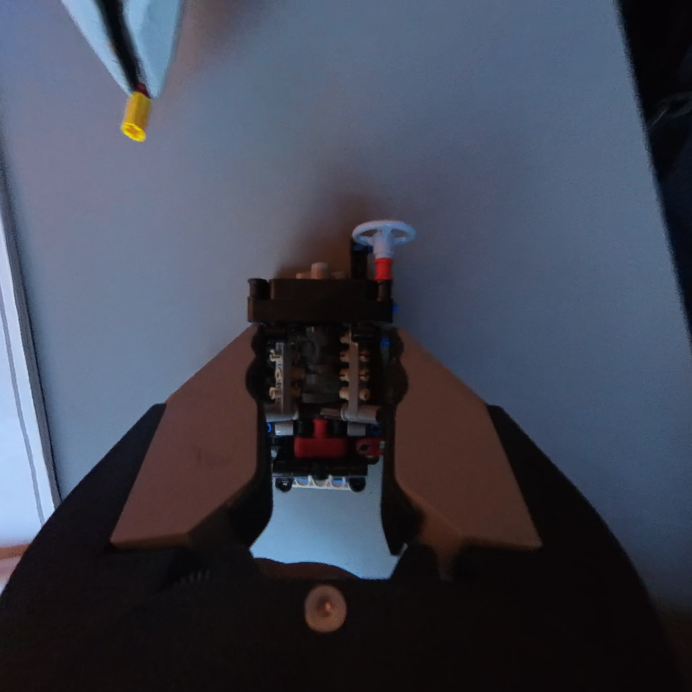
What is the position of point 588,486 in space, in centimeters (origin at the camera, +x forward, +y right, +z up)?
(18.5, 12.3, -7.3)

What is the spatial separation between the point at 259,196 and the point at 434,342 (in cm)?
11.5

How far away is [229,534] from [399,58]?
21.8 centimetres

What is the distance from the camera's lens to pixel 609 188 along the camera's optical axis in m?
0.187

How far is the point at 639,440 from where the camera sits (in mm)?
187

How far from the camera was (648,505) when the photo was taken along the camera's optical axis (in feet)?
0.611

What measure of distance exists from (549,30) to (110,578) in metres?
0.269

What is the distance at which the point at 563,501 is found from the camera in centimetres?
7.0

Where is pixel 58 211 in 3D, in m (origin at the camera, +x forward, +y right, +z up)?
(0.175, -0.146, 0.067)

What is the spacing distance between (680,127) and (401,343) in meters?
0.200

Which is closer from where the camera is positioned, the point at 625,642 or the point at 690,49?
the point at 625,642

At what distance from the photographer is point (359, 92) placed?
18.2cm

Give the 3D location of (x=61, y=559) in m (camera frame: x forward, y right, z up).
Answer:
(0.055, -0.048, -0.036)

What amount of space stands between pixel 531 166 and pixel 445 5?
89mm

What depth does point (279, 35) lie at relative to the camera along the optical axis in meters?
0.181

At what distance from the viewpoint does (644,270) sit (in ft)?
0.616

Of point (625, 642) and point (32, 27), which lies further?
point (32, 27)

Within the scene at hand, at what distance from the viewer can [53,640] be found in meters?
0.046

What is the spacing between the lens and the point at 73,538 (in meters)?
0.058

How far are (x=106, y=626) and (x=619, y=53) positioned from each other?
0.284 m
